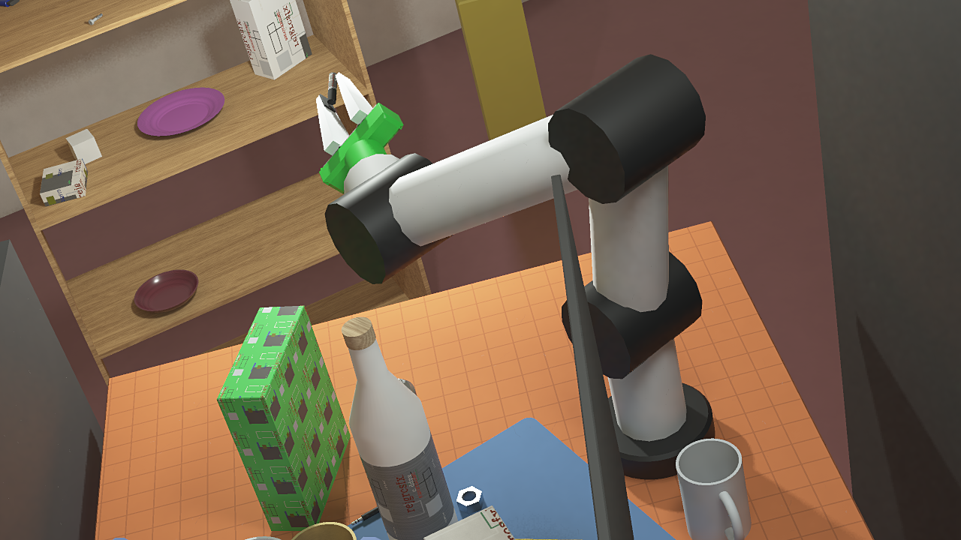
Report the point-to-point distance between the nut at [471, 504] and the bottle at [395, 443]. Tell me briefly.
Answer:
Roughly 0.18 metres in a straight line.
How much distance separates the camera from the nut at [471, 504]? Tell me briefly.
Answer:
Looks like 1.64 metres.
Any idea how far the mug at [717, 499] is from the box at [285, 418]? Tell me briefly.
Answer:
That's roughly 0.46 metres.
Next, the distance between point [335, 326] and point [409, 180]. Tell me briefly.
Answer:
approx 0.47 metres
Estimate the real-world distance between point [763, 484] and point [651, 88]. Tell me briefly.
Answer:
Around 0.47 metres.
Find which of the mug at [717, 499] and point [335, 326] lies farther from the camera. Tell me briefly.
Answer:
Point [335, 326], by depth.
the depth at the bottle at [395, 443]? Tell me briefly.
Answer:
Estimated at 1.49 metres.
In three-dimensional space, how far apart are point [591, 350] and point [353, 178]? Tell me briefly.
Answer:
0.51 metres or so.
